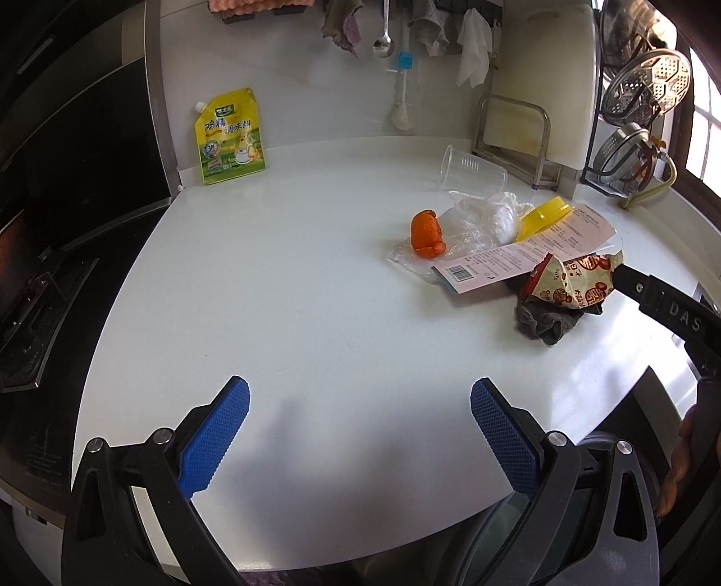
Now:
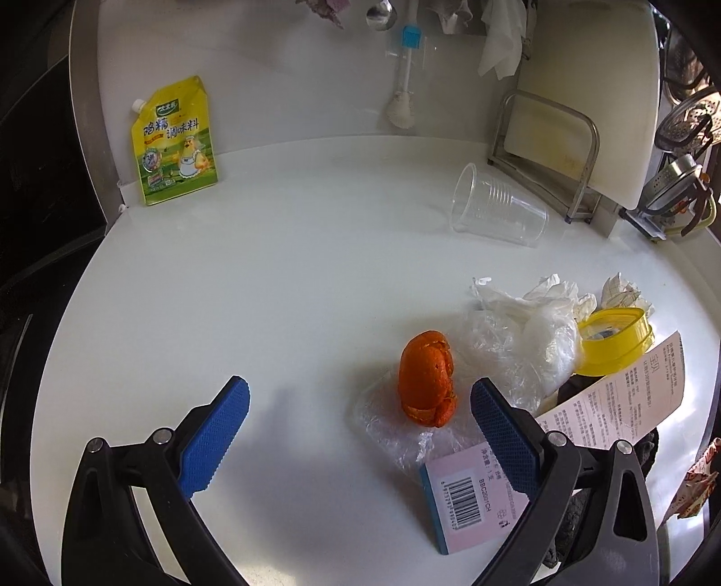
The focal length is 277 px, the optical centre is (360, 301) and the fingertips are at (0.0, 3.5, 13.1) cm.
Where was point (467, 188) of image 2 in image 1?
[447, 161]
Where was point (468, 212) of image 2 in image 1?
[451, 177]
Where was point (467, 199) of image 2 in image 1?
[448, 167]
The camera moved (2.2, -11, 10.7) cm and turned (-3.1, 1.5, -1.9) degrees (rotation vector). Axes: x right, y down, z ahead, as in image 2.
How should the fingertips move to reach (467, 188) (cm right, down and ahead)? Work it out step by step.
Same point in image 1: (447, 161)
Lens distortion: too large to triangulate
Depth ≈ 23.4 cm
Right of the camera ≈ 10.2 cm
Down from the camera ≈ -10.7 cm
Offset = (right, down, depth) − fingertips = (10.2, -10.7, 23.4) − (0.0, 3.5, 13.1) = (10.2, -14.2, 10.3) cm
Between the fingers? no
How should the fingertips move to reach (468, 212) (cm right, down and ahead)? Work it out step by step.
Same point in image 1: (451, 177)
Lens distortion: too large to triangulate
Depth ≈ 23.7 cm
Right of the camera ≈ 10.2 cm
Down from the camera ≈ -8.3 cm
Offset = (right, down, depth) − fingertips = (10.2, -8.3, 23.7) − (0.0, 3.5, 13.1) = (10.2, -11.8, 10.6) cm
Between the fingers? no
